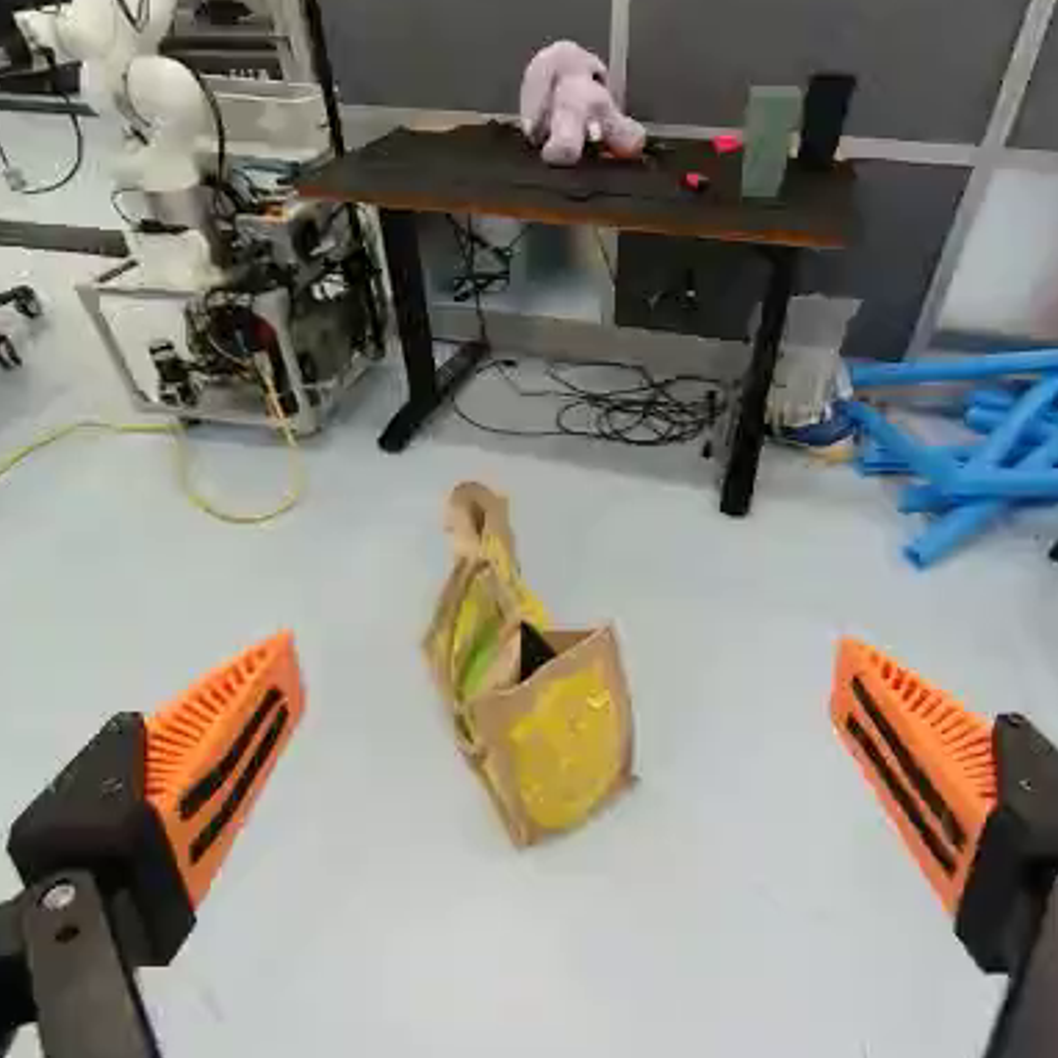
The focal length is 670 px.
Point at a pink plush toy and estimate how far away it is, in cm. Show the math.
Location: (571, 98)
Endpoints: (526, 141), (611, 89)
Span in the image = √((611 - 526)² + (141 - 89)²) = 100 px
Real span ≈ 21.6 cm
Distance from the camera = focal length × real span / span in the image = 670 × 21.6 / 100 = 144.7 cm
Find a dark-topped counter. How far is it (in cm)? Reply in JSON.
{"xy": [408, 170], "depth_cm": 138.6}
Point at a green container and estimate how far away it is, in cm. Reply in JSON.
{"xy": [771, 137], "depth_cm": 117.0}
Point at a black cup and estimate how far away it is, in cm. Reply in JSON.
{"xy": [826, 120], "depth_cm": 130.6}
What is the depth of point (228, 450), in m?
1.73
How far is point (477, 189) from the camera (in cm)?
128.9
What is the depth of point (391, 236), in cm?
151.1
